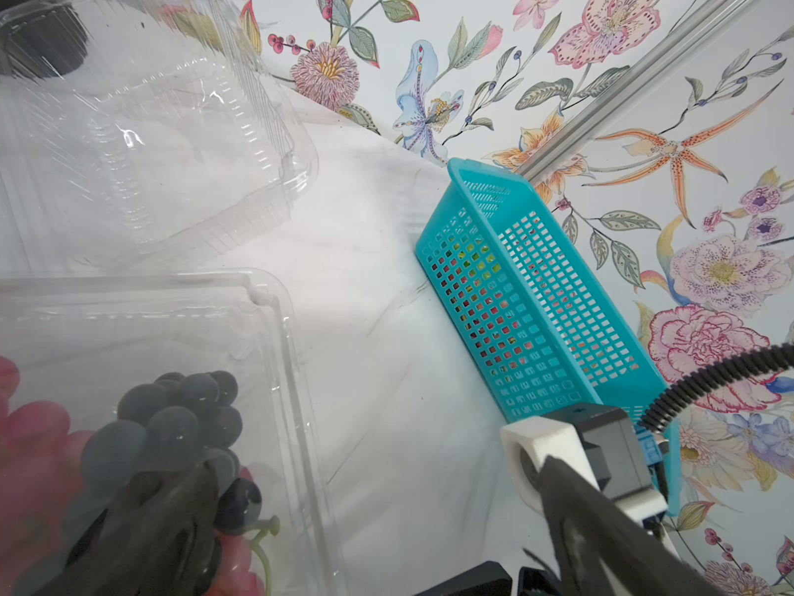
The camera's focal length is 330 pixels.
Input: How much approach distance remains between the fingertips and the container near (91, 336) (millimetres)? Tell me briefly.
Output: 83 mm or so.
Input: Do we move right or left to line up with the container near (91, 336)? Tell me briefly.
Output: Easy: left.
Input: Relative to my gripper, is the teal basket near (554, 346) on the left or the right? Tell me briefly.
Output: Should be right.
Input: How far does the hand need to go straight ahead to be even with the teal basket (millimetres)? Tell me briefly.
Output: 175 mm forward.
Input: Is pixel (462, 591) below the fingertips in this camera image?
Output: Yes.
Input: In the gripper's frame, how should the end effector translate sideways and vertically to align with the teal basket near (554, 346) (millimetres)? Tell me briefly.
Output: You'd move 151 mm right and 83 mm down.
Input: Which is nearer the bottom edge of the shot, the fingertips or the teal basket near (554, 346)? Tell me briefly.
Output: The fingertips are nearer the bottom of the shot than the teal basket near (554, 346).
